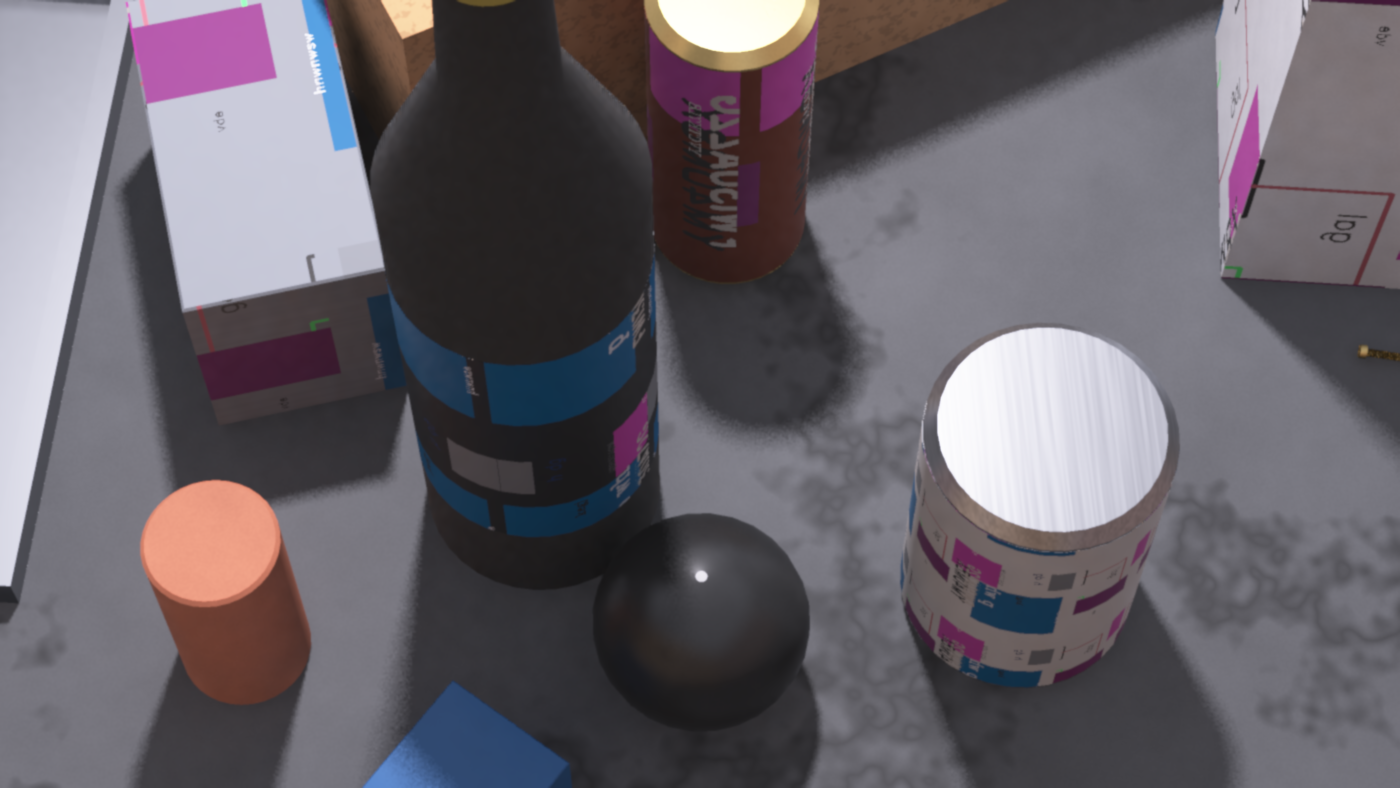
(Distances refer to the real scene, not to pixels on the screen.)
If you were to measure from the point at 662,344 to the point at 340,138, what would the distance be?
0.131 m

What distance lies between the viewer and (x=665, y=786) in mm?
872

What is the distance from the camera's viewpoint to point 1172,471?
2.638ft

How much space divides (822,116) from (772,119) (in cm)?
12.1

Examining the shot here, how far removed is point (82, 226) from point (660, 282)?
0.644 ft

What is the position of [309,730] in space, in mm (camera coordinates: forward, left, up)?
(881, 122, -105)

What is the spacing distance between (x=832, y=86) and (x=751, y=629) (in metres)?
0.244

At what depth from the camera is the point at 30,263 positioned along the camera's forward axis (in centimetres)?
95.7

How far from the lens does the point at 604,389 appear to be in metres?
0.801

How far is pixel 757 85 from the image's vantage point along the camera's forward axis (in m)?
0.850

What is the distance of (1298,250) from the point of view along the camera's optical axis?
93.8 centimetres

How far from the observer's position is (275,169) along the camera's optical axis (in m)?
0.888

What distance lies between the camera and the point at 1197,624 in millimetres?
898

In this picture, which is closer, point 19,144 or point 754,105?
point 754,105

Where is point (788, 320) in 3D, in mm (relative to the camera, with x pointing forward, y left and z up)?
(950, -30, 25)

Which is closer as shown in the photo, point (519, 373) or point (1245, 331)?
point (519, 373)

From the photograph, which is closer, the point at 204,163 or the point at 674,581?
the point at 674,581

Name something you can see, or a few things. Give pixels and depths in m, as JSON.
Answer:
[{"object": "cylinder", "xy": [227, 591], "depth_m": 0.818}, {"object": "can", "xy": [1035, 502], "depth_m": 0.796}]
